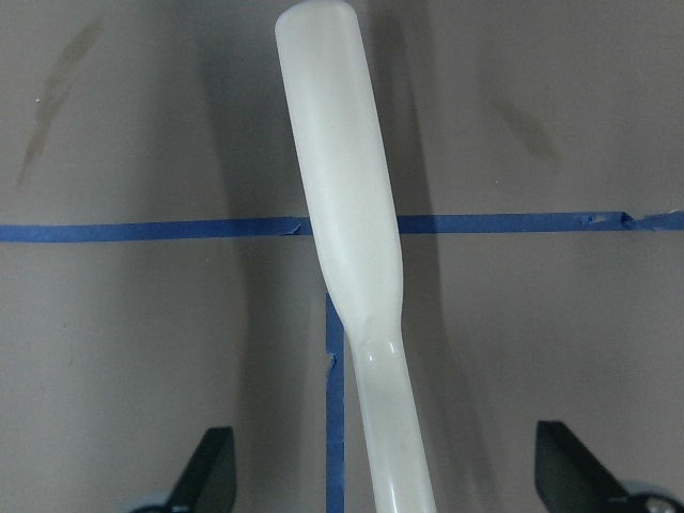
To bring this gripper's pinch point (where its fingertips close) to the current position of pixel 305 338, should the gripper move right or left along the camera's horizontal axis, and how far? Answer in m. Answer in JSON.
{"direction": "left", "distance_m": 0.033}

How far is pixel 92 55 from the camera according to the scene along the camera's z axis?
0.282 meters

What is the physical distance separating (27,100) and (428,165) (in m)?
0.232

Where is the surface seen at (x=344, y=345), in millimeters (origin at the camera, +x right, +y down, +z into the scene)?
(0, 47, 265)

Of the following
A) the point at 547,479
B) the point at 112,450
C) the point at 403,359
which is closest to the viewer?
the point at 547,479

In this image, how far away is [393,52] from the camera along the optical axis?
268mm

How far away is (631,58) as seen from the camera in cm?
25.8

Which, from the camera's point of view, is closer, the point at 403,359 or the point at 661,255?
the point at 403,359

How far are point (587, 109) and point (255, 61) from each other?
179 mm

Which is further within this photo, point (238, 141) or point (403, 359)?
point (238, 141)

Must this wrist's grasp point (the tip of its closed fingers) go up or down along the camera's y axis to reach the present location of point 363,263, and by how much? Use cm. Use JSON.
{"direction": "up", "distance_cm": 5.5}

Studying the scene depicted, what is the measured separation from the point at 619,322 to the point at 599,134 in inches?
3.88

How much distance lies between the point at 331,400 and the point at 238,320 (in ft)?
0.219

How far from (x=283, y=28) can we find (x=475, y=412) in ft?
0.691

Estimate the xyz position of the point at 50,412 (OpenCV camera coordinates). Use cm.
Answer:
(-16.7, 8.9, 28.2)

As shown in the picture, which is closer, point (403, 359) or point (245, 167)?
point (403, 359)

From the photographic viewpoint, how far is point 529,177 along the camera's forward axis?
26.2 centimetres

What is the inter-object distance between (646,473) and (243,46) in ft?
1.023

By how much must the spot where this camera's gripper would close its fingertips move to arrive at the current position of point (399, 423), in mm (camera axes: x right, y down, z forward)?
(12, 15, 55)

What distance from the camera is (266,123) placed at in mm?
273

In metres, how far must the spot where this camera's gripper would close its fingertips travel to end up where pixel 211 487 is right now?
0.060

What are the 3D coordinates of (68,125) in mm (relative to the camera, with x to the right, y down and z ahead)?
(-157, -75, 283)

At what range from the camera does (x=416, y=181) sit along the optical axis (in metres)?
0.266

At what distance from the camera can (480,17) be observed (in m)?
0.264

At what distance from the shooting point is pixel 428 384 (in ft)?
0.867

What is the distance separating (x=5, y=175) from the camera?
11.27 inches

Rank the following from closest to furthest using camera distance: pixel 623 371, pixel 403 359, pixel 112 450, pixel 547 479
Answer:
pixel 547 479 → pixel 403 359 → pixel 623 371 → pixel 112 450
